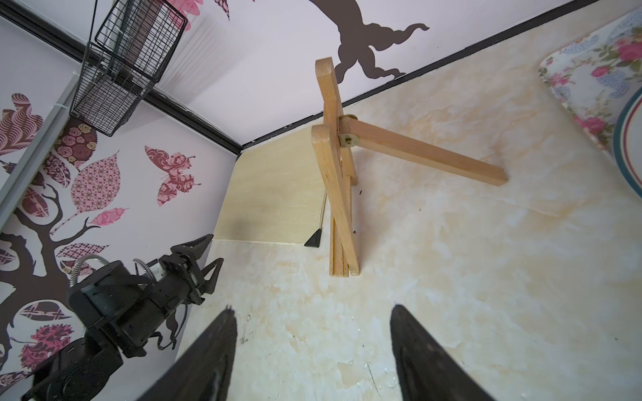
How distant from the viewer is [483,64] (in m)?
0.364

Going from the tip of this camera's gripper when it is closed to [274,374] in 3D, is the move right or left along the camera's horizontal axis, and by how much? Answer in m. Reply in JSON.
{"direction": "left", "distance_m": 0.072}

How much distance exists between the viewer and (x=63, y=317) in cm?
54.1

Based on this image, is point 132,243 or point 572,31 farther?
point 132,243

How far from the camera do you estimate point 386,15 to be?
0.408 metres

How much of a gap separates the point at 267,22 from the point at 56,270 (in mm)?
728

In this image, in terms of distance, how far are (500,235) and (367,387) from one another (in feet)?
0.835

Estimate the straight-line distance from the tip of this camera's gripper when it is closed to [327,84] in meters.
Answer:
0.175

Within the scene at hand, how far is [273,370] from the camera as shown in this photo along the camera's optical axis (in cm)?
41.5

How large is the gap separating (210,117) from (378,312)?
29.46 inches

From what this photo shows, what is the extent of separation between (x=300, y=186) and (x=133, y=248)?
52.5cm

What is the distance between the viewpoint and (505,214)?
0.913 feet

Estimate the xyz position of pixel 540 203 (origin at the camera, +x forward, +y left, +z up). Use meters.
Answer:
(0.261, -0.265, -0.012)

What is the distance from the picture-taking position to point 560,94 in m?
0.275

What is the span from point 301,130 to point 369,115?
0.223m

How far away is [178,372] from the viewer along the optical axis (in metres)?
0.065

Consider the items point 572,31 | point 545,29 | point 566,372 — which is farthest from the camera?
point 545,29

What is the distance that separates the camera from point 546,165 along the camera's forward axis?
270 millimetres

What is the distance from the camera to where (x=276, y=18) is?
17.65 inches

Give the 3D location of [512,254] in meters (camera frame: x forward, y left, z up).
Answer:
(0.261, -0.232, -0.067)

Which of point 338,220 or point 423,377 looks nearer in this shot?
point 423,377

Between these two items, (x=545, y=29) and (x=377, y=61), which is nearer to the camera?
(x=545, y=29)

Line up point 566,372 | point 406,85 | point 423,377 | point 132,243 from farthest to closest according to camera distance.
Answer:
point 132,243 > point 406,85 > point 566,372 > point 423,377

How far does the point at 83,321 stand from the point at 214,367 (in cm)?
38.2

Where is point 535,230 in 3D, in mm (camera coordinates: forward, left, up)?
(255, -253, -40)

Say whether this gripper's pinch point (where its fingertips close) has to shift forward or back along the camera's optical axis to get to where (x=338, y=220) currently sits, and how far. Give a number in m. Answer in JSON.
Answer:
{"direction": "forward", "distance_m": 0.150}

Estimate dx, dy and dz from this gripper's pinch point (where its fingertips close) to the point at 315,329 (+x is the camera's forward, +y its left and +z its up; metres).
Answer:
(0.294, -0.003, -0.170)
